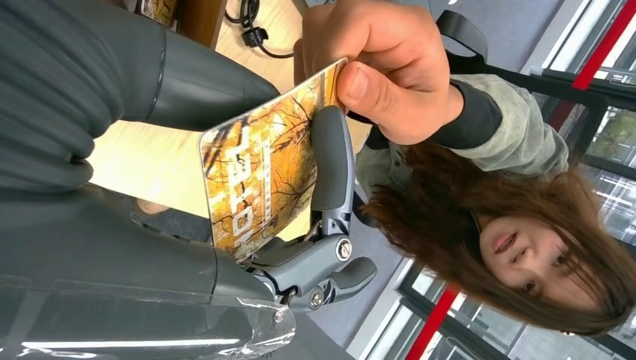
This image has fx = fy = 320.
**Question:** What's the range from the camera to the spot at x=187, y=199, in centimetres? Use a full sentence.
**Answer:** The distance from the camera to the spot at x=187, y=199 is 38.9cm.

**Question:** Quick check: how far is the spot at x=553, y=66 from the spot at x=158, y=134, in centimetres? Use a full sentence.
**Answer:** The 3D distance between the spot at x=553, y=66 and the spot at x=158, y=134 comes to 337.5cm.

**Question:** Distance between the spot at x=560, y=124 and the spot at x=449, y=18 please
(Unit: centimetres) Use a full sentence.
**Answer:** The Euclidean distance from the spot at x=560, y=124 to the spot at x=449, y=18 measures 43.5cm.

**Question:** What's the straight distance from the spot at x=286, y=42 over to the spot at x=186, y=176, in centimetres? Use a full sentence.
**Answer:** The 3D distance between the spot at x=286, y=42 and the spot at x=186, y=176 comes to 20.0cm.

